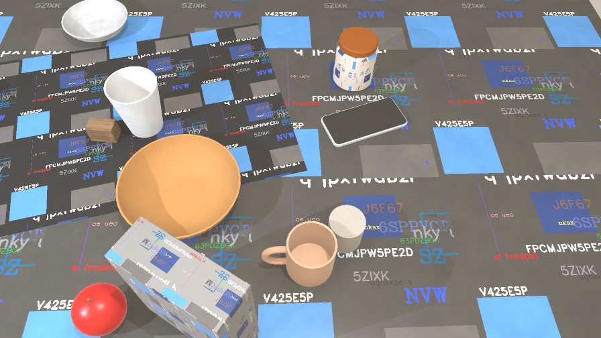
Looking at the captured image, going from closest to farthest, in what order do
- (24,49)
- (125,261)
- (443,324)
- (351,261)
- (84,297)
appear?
1. (125,261)
2. (84,297)
3. (443,324)
4. (351,261)
5. (24,49)

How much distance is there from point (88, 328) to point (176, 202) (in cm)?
23.5

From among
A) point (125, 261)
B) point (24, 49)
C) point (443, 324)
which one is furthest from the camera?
point (24, 49)

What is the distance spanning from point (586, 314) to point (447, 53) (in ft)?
1.875

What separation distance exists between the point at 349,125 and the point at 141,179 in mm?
386

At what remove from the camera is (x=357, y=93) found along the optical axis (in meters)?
0.912

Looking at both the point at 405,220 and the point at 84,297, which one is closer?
the point at 84,297

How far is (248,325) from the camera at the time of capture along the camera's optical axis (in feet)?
1.862

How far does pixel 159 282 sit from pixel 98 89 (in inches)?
22.01

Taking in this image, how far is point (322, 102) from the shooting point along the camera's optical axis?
0.896 metres

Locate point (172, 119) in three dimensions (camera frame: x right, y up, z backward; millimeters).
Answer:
(-243, 94, -859)

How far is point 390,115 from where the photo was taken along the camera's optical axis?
2.860ft

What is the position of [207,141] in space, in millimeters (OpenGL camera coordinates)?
(-159, 46, -772)

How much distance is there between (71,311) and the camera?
0.607 meters

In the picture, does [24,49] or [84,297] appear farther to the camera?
[24,49]

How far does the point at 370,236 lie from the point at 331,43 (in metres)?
0.466

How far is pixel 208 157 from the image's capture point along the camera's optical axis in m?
0.784

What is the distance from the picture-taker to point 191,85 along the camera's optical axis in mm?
909

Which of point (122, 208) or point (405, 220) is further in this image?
point (405, 220)

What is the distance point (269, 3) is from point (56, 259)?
0.711 metres

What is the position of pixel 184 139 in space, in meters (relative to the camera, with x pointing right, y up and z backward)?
(-0.199, 0.050, -0.776)

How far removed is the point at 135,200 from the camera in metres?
0.737

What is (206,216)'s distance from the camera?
29.16 inches
